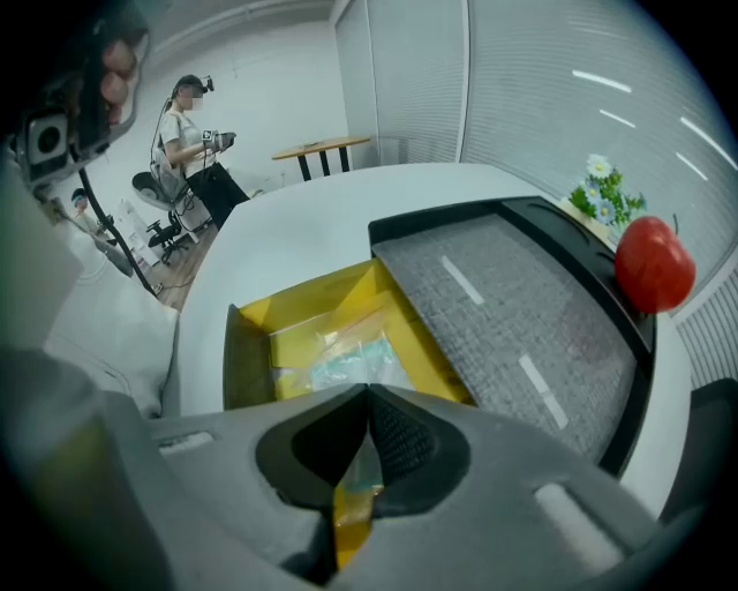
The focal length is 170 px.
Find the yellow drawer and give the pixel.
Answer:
(303, 303)

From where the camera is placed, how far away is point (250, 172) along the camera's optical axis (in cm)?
212.2

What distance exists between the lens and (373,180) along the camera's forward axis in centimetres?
40.8

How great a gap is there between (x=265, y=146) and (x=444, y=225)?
3268 mm

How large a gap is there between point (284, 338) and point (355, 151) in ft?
9.281

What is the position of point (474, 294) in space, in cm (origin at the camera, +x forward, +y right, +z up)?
(9.4, 6.2, 0.1)

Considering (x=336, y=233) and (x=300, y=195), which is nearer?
(x=336, y=233)

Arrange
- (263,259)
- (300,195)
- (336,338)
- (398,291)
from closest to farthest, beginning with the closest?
(336,338)
(398,291)
(263,259)
(300,195)

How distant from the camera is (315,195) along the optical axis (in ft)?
1.220

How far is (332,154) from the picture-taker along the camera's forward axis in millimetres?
2337

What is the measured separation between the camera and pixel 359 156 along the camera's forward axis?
2.013m

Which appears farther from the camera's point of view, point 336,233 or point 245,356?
point 336,233

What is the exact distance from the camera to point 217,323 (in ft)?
0.556

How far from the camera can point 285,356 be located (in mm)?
138

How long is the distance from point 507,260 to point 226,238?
46.0 cm

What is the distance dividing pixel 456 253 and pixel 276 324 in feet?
0.530

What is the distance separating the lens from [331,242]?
0.242m

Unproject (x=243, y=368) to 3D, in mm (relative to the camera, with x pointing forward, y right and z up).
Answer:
(100, -88, -50)
